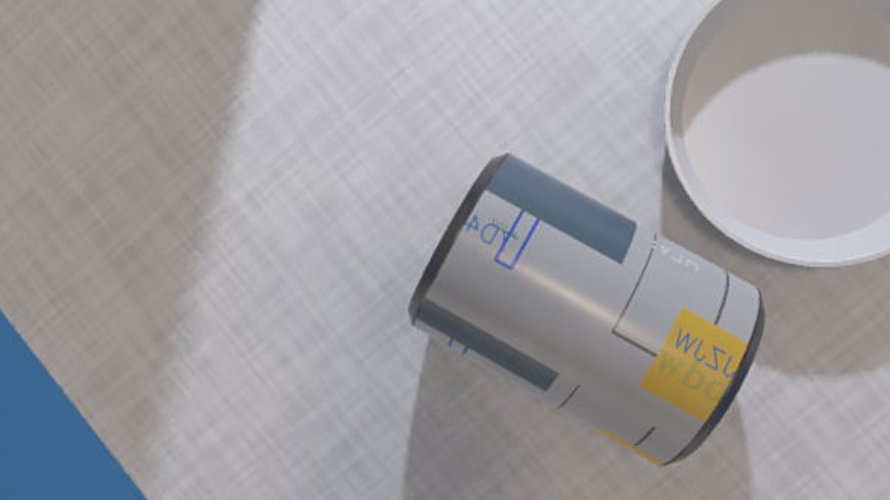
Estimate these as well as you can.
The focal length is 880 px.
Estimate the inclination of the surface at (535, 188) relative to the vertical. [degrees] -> 37
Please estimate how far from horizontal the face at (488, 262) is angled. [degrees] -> 1
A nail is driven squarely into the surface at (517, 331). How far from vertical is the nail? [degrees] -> 26
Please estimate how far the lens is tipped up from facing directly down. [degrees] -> 6
